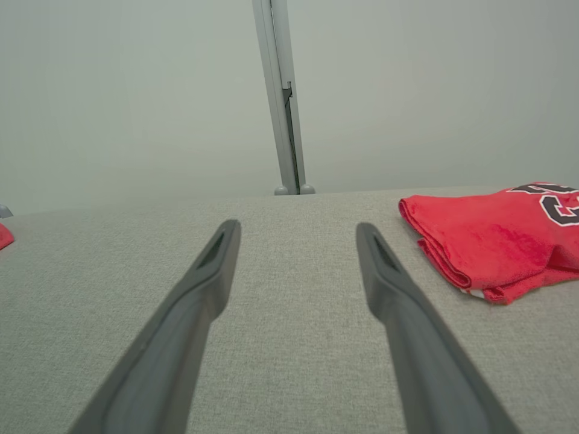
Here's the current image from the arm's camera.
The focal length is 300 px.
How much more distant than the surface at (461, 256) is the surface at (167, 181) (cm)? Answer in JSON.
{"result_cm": 56.4}
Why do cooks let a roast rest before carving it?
Resting helps the meat hold on to its juices when it is cut.
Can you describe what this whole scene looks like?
Two blurry grey gripper fingers reach over a flat, grey surface with a fabric-like look. A folded red garment with black and white markings lies on the right, and a small bit of something red shows at the left edge. Behind the surface are a plain pale wall and an upright metal post.
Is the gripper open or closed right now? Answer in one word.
Open
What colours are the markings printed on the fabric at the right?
Black and white
